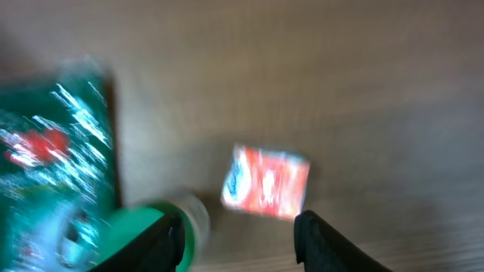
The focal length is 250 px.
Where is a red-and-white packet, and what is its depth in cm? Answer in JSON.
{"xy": [266, 181], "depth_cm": 23.3}
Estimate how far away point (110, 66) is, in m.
0.29
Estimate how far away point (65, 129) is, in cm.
26.5
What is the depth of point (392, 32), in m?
0.27
